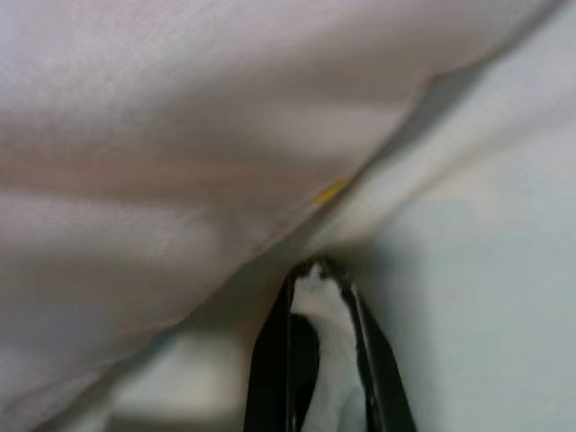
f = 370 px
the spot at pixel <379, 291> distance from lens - 3.4 inches
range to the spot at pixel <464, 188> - 3.5 inches
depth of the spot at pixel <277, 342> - 2.8 inches
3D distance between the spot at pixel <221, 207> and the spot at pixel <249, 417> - 1.5 inches
